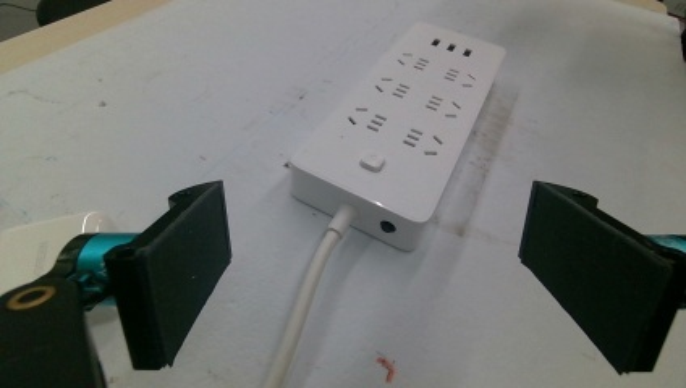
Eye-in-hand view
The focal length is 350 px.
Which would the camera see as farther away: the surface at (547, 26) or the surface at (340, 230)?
The surface at (547, 26)
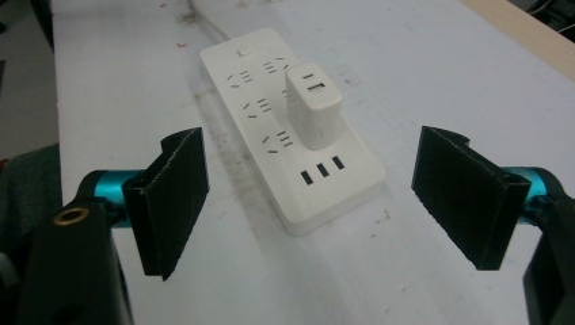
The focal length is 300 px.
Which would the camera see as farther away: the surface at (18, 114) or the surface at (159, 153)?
The surface at (18, 114)
